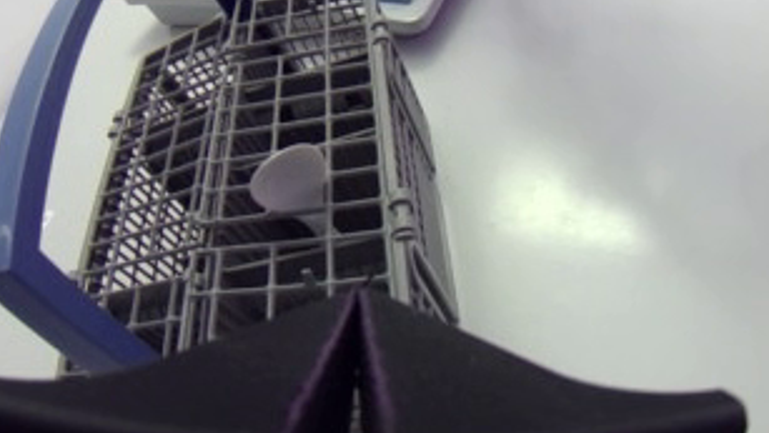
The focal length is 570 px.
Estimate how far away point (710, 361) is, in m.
0.219
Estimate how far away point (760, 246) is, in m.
0.240
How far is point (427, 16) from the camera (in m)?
0.398
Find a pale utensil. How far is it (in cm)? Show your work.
Location: (294, 181)
Edges: (251, 188), (324, 188)
Size in pixels = 324 - 251 = 73 px
True size ~ 2.7 cm
Distance from the camera = focal length * true size / size in pixels = 570 * 2.7 / 73 = 21.1 cm
